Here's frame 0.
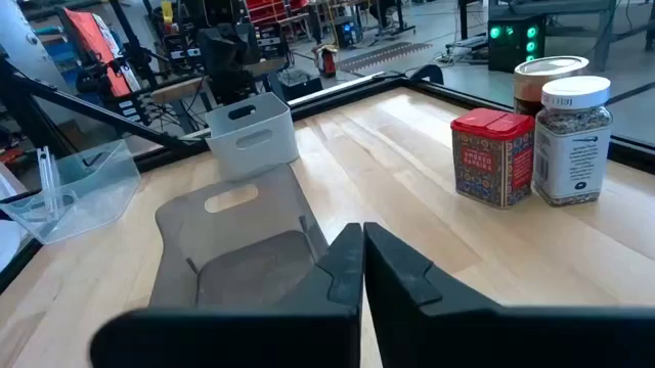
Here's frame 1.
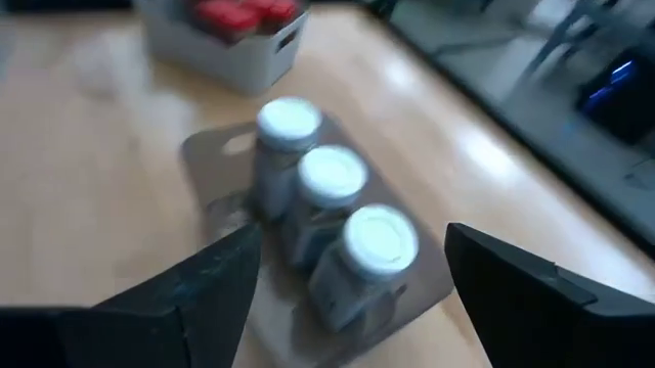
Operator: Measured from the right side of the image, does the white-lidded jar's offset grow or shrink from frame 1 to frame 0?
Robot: shrink
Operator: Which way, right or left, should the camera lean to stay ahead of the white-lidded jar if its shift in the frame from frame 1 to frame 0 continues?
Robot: right
